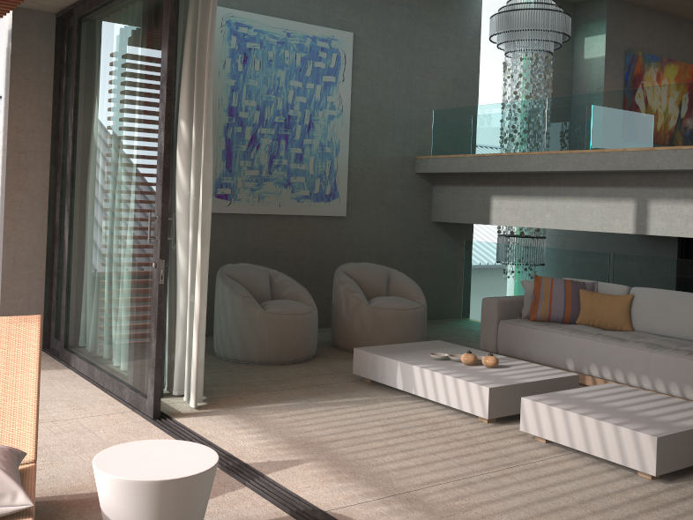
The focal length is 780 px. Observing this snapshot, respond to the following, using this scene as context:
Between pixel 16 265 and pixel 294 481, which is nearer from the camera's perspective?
pixel 294 481

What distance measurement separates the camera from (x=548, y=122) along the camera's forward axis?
25.9 feet

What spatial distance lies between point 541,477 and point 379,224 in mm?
5100

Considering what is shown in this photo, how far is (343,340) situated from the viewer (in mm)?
7345

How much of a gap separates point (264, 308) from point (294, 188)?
195cm

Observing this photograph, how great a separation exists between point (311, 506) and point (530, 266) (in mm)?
5794

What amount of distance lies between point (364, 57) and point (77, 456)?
19.0 feet

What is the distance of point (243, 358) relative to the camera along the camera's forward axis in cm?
659

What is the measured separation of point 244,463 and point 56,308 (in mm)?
3381

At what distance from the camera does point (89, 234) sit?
19.5ft

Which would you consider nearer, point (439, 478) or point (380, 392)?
point (439, 478)

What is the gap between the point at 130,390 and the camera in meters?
5.16

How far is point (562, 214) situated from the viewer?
25.9 feet

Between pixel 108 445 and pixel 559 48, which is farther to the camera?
pixel 559 48

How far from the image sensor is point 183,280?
5.35m

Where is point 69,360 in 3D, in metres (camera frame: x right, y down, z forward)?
(-2.21, 0.80, 6.25)

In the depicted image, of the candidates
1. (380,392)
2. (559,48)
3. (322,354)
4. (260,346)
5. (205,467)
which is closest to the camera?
(205,467)

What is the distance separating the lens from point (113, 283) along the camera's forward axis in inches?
217

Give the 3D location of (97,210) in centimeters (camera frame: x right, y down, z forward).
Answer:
(-187, -37, 579)

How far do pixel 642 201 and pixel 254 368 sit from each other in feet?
12.5

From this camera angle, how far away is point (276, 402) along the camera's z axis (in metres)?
5.42

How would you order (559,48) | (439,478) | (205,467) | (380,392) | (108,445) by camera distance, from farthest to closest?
(559,48) → (380,392) → (108,445) → (439,478) → (205,467)

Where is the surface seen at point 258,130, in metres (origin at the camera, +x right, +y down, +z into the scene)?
(-0.90, -1.33, 7.92)
